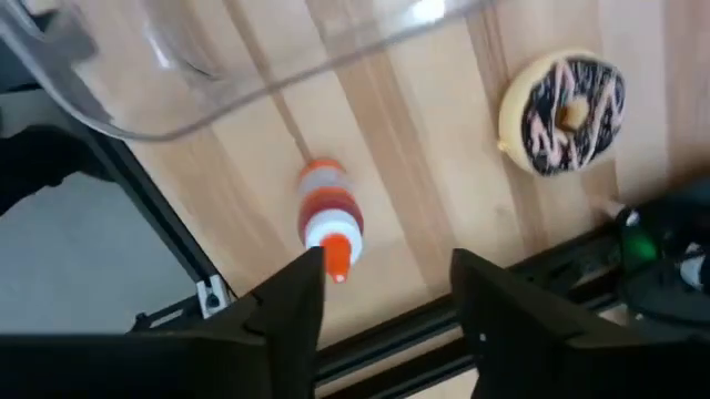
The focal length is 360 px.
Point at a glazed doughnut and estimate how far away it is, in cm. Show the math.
Position in the image: (563, 101)
Edge pixels: (512, 82), (610, 143)
Size in the image = sqrt((610 - 512)^2 + (143 - 82)^2) = 115 px
Real size ≈ 8.1 cm
Distance = focal length * real size / size in the image = 360 * 8.1 / 115 = 25.4 cm
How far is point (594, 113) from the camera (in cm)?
23.8
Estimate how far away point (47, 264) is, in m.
0.976
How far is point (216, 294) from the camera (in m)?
0.274
